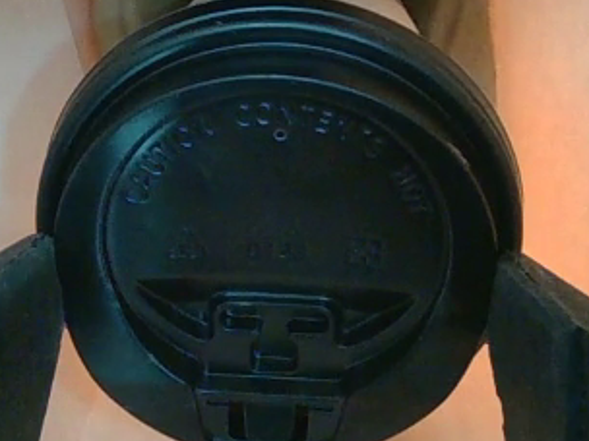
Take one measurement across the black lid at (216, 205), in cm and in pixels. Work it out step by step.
Real span ≈ 7.6 cm
Opposite edges: (52, 143), (485, 306)
Span in pixels = √((485 − 52)² + (306 − 143)²) = 463 px
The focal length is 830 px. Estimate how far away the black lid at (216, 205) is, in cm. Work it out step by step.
Depth = focal length × real span ÷ span in pixels = 830 × 7.6 ÷ 463 = 13.6 cm
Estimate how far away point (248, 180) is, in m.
0.13
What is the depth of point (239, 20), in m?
0.13
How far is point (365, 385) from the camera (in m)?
0.15
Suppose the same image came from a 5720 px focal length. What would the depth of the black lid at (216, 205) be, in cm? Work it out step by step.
Depth = focal length × real span ÷ span in pixels = 5720 × 7.6 ÷ 463 = 93.9 cm
